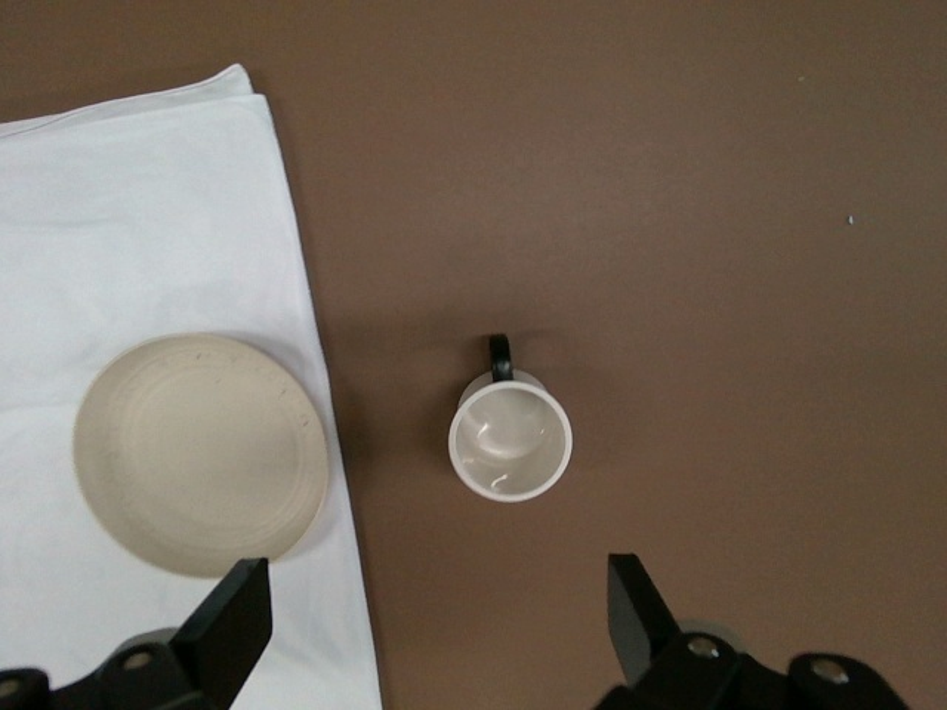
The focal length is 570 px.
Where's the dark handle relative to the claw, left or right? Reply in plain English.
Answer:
Relative to my fingers, the dark handle is on my right.
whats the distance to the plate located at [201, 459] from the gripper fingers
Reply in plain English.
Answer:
The Euclidean distance from the gripper fingertips to the plate is 432 millimeters.
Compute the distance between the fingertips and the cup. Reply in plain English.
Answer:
The separation between the fingertips and the cup measures 366 millimeters.
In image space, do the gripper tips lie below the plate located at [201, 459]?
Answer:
Yes.
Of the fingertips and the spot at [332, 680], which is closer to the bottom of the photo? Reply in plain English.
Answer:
The spot at [332, 680] is closer to the bottom edge than the fingertips.
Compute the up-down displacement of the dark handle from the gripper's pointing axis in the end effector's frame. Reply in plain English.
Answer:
To line the gripper up with the dark handle in its own frame, it must move 17 millimeters up.
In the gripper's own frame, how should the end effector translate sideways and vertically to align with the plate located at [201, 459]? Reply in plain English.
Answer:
The alignment correction needed for the plate located at [201, 459] in the gripper's own frame is 238 millimeters left and 75 millimeters down.
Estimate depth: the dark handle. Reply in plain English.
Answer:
Seen from the camera, the dark handle lies at a depth of 471 millimeters.
